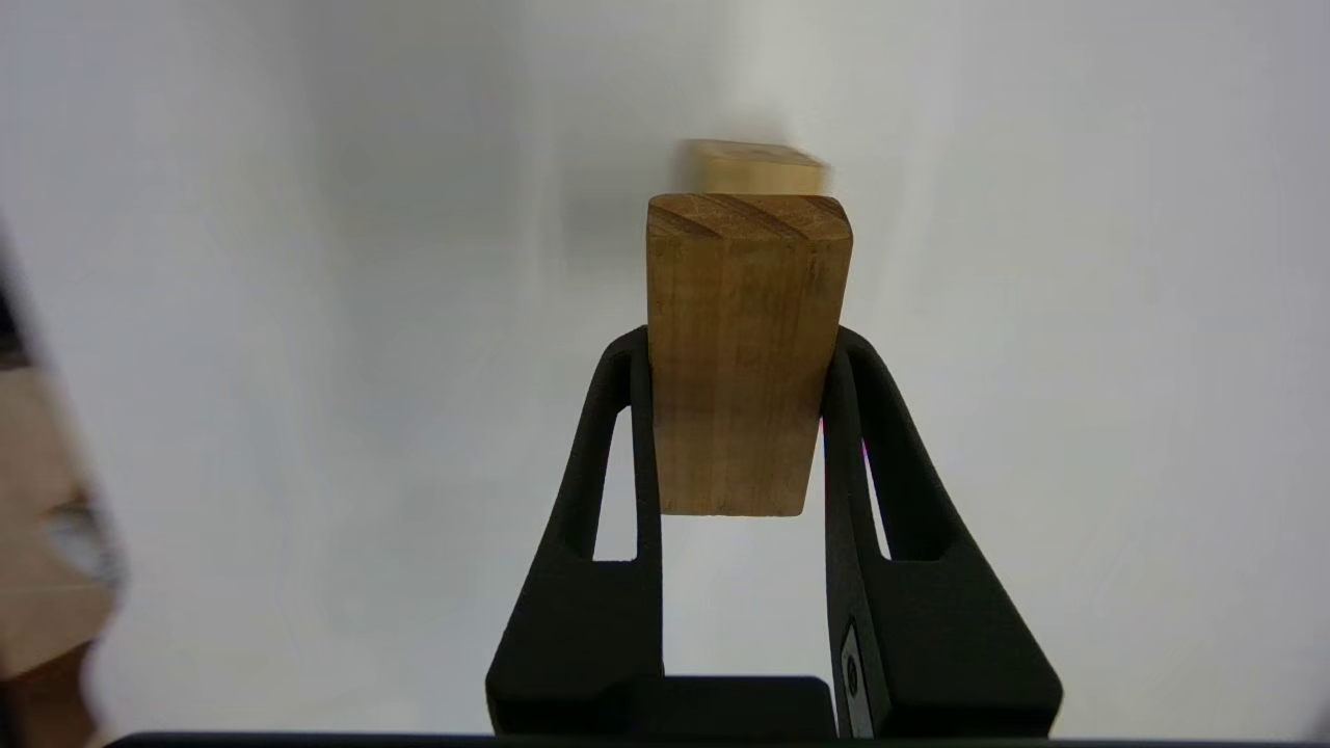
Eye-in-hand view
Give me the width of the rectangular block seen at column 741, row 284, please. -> 0.033 m
